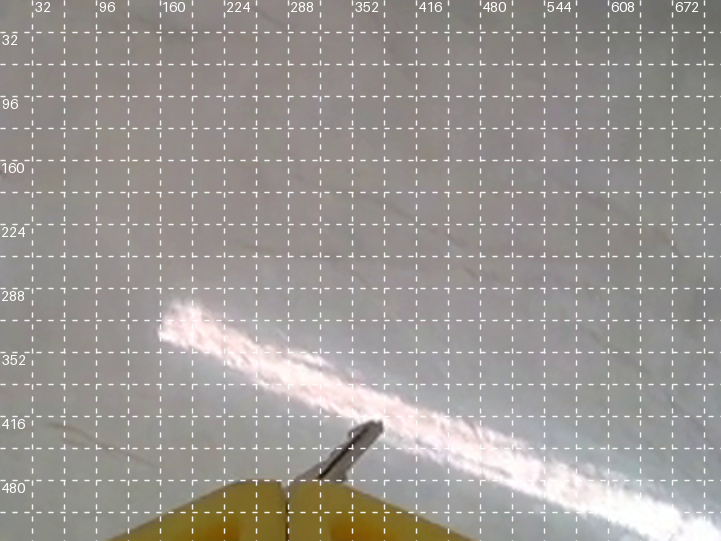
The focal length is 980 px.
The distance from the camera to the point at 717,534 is 7.8 inches.
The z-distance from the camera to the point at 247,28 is 8.3 inches.
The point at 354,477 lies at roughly 8.9 inches from the camera.
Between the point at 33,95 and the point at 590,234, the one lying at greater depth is the point at 33,95.
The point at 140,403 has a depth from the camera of 9.5 inches.
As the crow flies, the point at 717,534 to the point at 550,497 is 1.2 inches.
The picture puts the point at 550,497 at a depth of 8.2 inches.
